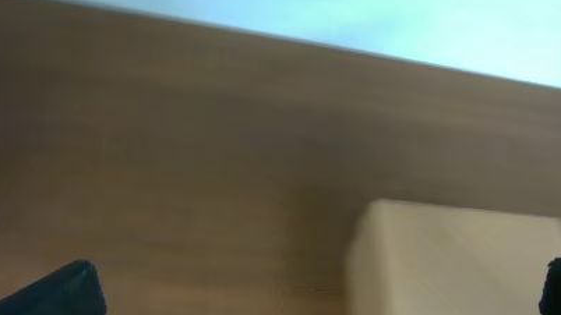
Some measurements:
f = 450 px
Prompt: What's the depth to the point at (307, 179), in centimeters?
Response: approx. 53.6 centimeters

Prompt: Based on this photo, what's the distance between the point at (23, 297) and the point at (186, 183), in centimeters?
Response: approx. 43.3 centimeters

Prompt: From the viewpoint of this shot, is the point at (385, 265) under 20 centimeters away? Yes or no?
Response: no

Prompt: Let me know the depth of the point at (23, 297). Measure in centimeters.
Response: approx. 8.1 centimeters

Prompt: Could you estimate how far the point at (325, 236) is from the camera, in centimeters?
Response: approx. 49.1 centimeters

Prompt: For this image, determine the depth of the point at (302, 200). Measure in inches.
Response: approx. 20.3 inches

